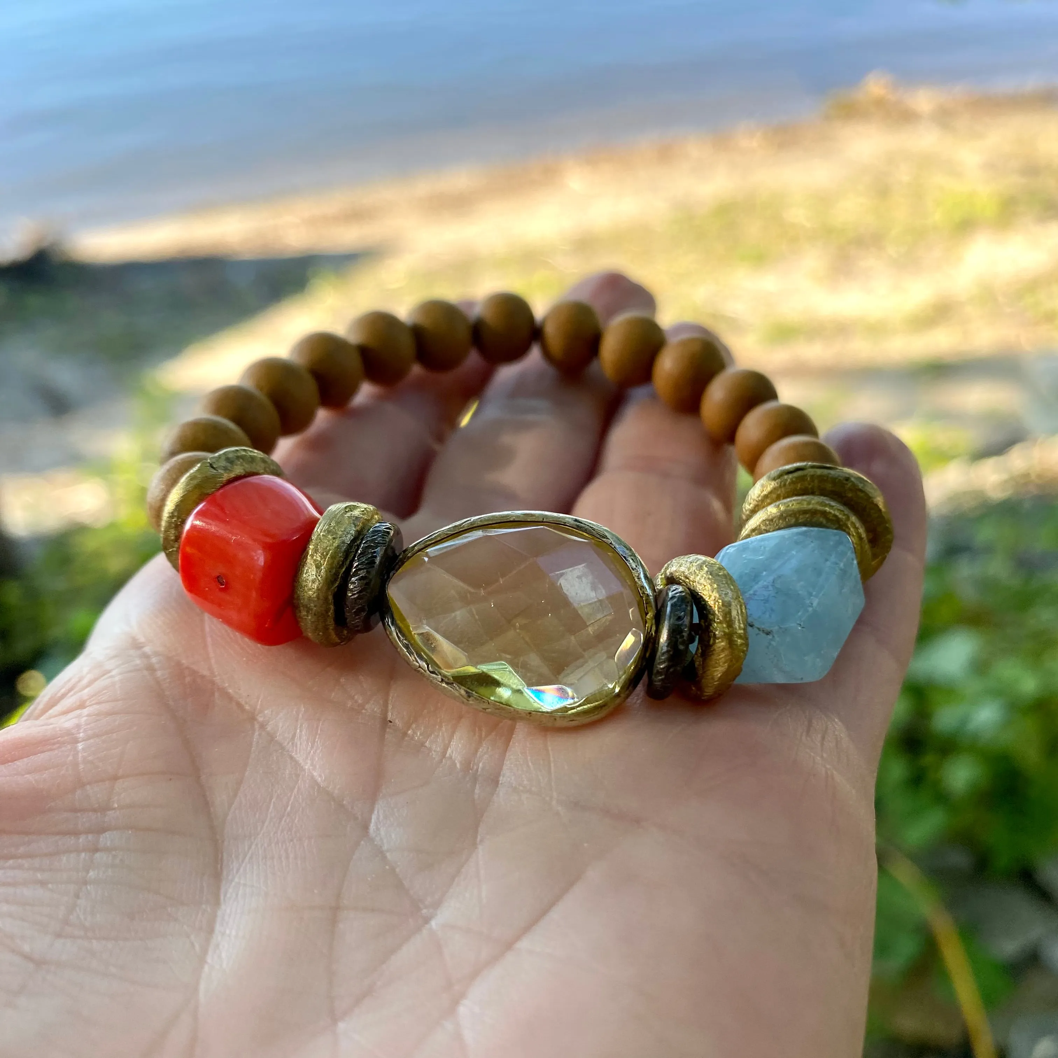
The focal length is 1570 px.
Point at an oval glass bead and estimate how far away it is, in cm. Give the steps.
Position in the image: (524, 616)
Edges: (386, 590), (651, 637)
Size in pixels = sqrt((651 - 386)^2 + (637 - 590)^2) = 269 px
Physical size: about 2.3 cm
Distance = focal length * physical size / size in pixels = 1570 * 2.3 / 269 = 13.4 cm
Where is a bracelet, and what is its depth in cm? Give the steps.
Position in the image: (523, 568)
Edges: (152, 489), (877, 568)
Size in pixels = sqrt((877 - 152)^2 + (568 - 489)^2) = 729 px
Physical size: about 6.5 cm
Distance = focal length * physical size / size in pixels = 1570 * 6.5 / 729 = 14.0 cm
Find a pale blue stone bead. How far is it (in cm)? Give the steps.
Position in the image: (795, 601)
Edges: (787, 682), (802, 529)
Size in pixels = sqrt((802 - 787)^2 + (682 - 529)^2) = 154 px
Physical size: about 1.4 cm
Distance = focal length * physical size / size in pixels = 1570 * 1.4 / 154 = 14.3 cm
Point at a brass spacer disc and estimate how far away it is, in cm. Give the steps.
Position in the image: (833, 490)
Edges: (762, 477), (892, 523)
Size in pixels = sqrt((892 - 762)^2 + (523 - 477)^2) = 138 px
Physical size: about 1.3 cm
Distance = focal length * physical size / size in pixels = 1570 * 1.3 / 138 = 14.8 cm
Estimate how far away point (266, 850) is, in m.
0.128
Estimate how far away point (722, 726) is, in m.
0.131
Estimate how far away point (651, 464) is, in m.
0.168
